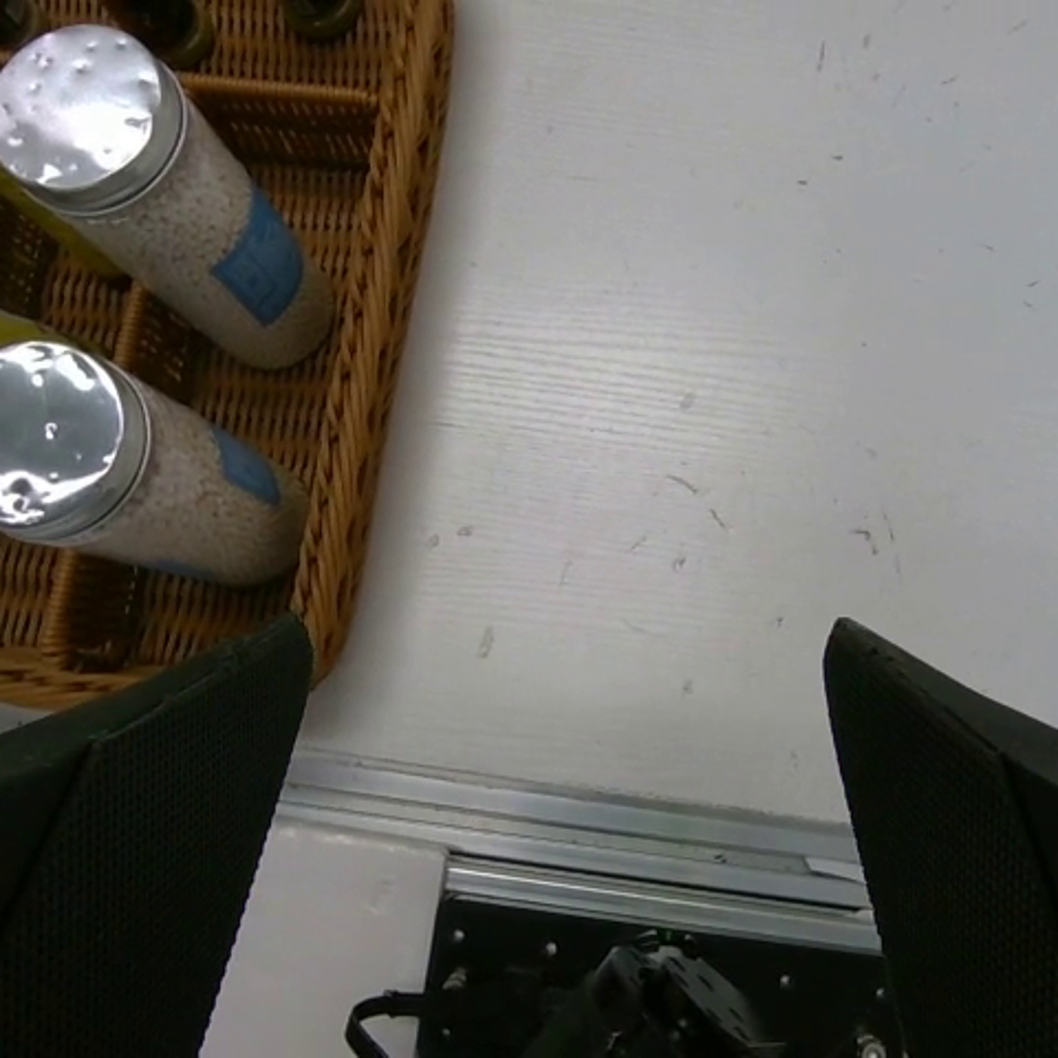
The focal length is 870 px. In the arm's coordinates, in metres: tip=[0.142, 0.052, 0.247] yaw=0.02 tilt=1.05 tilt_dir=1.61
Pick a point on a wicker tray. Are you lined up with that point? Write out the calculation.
Wicker tray: at (331, 122)
Where the gripper would land if lowered straight down: (608, 664)
Error right in the picture ≈ -0.123 m
Error up in the picture ≈ 0.238 m
Picture right, in the arm's axes = (cos(yaw), sin(yaw)) = (cos(0.02), sin(0.02)) = (1.000, 0.020)
Picture up, in the arm's axes = (-sin(yaw), cos(yaw)) = (-0.020, 1.000)
Move = error right × picture right + error up × picture up = -0.123 × (1.000, 0.020) + 0.238 × (-0.020, 1.000) = (-0.128, 0.236) m
Target = tip + move = (0.142, 0.052) + (-0.128, 0.236) = (0.014, 0.288) m
Distance to move = √((-0.128)² + 0.236²) = 0.268 m
Lined up (within 0.02 m)? 0.268 ≥ 0.02, so no
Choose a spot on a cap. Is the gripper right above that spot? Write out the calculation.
Cap: at (42, 428)
Where the gripper would land if lowered straight down: (608, 664)
Error right in the picture ≈ -0.154 m
Error up in the picture ≈ 0.061 m
Picture right, in the arm's axes = (cos(yaw), sin(yaw)) = (cos(0.02), sin(0.02)) = (1.000, 0.020)
Picture up, in the arm's axes = (-sin(yaw), cos(yaw)) = (-0.020, 1.000)
Move = error right × picture right + error up × picture up = -0.154 × (1.000, 0.020) + 0.061 × (-0.020, 1.000) = (-0.155, 0.058) m
Target = tip + move = (0.142, 0.052) + (-0.155, 0.058) = (-0.013, 0.110) m
Distance to move = √((-0.155)² + 0.058²) = 0.165 m
Lined up (within 0.02 m)? 0.165 ≥ 0.02, so no
